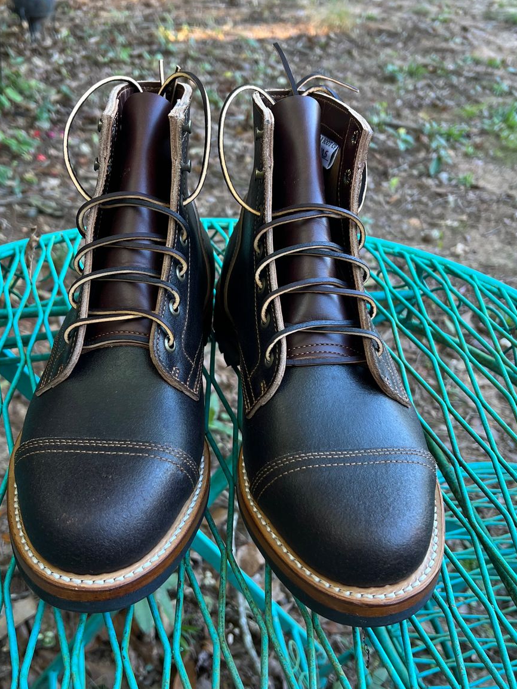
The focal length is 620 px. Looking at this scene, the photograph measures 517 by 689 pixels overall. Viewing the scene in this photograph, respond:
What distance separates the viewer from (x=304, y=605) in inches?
25.9

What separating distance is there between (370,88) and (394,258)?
157cm

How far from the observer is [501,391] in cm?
97

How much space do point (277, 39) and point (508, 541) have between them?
3372mm

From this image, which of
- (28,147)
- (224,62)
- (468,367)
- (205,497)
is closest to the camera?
(205,497)

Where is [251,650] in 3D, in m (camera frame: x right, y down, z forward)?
(-0.01, 0.54, 1.08)

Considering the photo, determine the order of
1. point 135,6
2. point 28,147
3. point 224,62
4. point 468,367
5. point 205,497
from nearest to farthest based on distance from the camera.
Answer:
point 205,497
point 468,367
point 28,147
point 224,62
point 135,6

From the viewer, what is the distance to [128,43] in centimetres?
343

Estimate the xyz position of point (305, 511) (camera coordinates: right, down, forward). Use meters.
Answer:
(0.05, 0.17, 0.62)

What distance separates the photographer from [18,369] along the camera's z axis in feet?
2.97

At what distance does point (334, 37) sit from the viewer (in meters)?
3.81

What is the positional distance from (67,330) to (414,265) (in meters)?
0.68

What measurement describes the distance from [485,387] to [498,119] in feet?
6.09

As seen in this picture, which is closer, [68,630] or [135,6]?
[68,630]

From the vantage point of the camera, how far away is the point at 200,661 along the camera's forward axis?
1.11 metres

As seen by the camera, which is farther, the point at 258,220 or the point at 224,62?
the point at 224,62

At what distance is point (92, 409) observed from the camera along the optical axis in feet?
2.16

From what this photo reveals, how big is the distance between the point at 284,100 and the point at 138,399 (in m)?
0.44

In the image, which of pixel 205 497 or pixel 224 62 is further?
pixel 224 62

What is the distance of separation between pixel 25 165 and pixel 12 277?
4.89 ft

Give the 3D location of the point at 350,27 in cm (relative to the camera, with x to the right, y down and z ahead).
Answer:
(57, -198, 398)

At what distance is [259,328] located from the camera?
790 mm

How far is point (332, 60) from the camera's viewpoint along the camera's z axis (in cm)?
354
